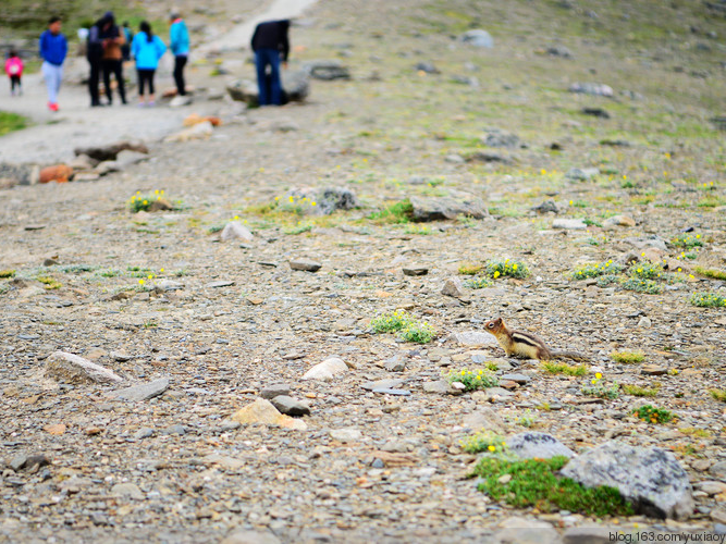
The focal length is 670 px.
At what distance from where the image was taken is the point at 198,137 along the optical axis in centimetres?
1578

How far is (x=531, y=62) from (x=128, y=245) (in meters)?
23.0

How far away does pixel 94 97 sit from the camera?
66.3ft

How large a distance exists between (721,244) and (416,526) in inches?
255

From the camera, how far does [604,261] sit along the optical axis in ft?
25.3

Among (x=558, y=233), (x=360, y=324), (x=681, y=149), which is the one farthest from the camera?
(x=681, y=149)

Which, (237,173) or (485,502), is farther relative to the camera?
(237,173)

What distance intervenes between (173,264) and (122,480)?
15.1ft

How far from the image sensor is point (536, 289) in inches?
278

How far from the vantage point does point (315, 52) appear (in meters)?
26.2

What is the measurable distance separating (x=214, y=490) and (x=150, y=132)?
14.4 m

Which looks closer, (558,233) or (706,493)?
(706,493)

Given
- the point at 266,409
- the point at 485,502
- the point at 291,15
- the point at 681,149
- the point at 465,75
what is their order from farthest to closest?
the point at 291,15 > the point at 465,75 > the point at 681,149 > the point at 266,409 > the point at 485,502

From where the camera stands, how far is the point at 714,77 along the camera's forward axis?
92.3ft

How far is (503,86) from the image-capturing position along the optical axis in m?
23.0

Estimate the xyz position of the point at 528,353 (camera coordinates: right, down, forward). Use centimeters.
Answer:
(137, 67, 554)

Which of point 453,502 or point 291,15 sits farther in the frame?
point 291,15

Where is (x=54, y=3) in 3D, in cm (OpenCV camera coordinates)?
(-1761, -1534, 3818)

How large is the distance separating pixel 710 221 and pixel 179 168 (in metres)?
9.43

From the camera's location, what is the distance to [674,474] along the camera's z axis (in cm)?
370

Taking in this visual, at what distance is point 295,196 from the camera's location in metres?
10.5

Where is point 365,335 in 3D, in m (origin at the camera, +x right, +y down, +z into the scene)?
(0.02, 0.59, 6.16)

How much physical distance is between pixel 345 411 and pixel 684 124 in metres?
17.5
